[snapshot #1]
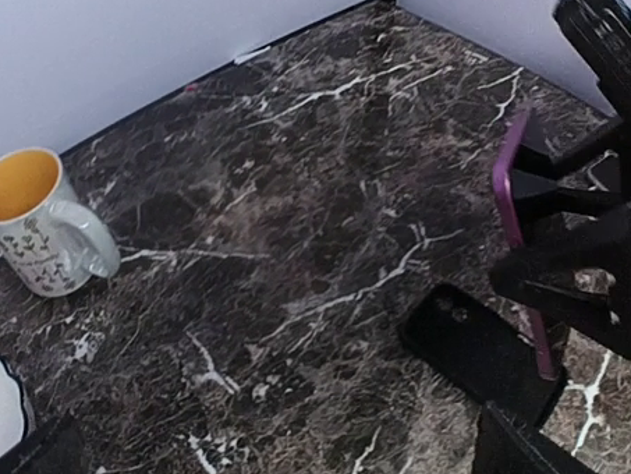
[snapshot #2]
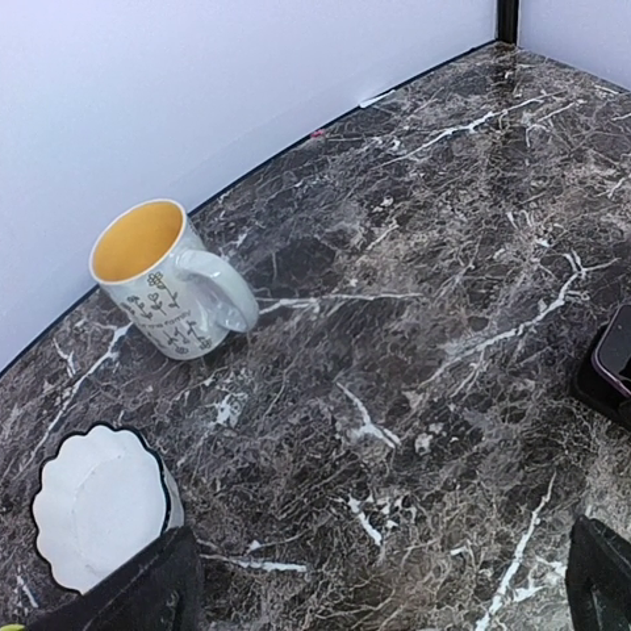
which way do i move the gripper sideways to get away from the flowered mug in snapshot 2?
Right.
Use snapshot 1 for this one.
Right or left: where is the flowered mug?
Left.
